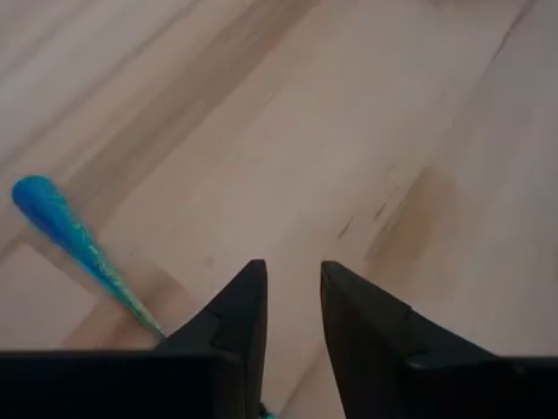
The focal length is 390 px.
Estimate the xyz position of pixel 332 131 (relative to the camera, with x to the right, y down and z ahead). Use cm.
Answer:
(2.9, -4.3, 21.9)

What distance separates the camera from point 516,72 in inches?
10.68

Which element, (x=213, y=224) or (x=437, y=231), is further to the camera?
(x=437, y=231)

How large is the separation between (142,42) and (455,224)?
0.198 m

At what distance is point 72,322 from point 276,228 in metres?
0.100

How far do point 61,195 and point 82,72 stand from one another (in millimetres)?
64

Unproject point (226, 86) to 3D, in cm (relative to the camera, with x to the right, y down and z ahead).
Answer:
(-2.8, -6.6, 20.9)

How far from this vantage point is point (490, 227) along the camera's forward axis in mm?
230

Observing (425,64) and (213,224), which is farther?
(425,64)

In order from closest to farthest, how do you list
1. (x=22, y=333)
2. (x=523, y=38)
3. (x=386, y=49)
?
(x=22, y=333), (x=386, y=49), (x=523, y=38)

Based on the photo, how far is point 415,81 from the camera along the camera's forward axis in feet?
0.803

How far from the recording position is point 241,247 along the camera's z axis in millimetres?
188

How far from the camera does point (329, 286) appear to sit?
0.093m

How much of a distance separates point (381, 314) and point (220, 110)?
0.514 ft

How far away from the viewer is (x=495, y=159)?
24.5cm

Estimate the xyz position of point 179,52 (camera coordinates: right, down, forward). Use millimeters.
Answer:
(-53, -84, 207)

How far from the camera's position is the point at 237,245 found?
18.8 cm

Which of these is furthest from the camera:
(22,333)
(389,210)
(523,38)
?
(523,38)

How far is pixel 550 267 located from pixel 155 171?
23.0 centimetres

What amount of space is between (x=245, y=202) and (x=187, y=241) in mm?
34

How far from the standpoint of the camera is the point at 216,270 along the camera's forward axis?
0.182 meters

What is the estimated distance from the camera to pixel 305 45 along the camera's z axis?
0.755 ft

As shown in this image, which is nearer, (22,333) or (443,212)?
(22,333)
